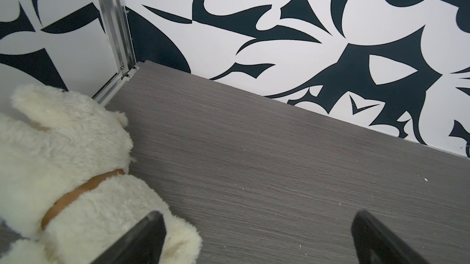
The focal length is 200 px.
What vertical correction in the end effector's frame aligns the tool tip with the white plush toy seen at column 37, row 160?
4.0 centimetres down
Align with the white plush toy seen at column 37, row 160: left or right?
left
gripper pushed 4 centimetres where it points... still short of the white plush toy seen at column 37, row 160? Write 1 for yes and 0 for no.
1
